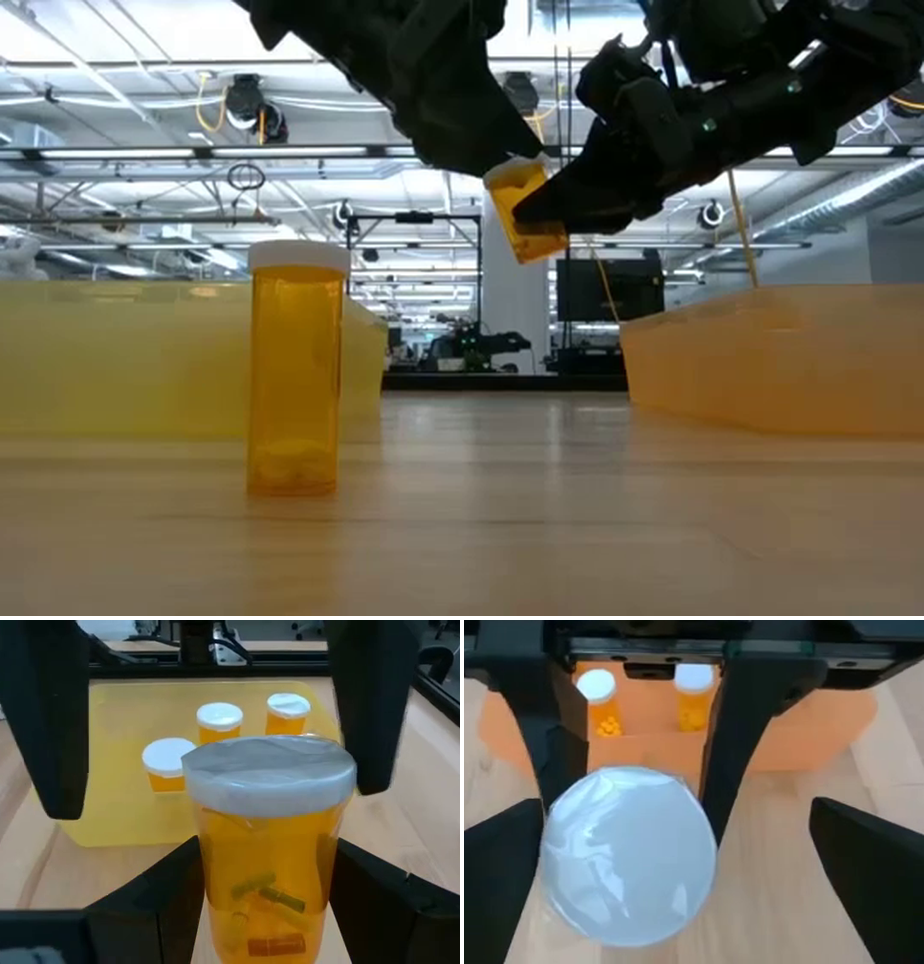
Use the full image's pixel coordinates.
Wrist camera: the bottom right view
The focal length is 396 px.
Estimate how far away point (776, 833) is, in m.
0.268
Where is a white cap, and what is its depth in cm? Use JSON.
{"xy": [630, 835], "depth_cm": 9.9}
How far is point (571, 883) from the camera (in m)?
0.097
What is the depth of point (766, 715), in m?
0.119
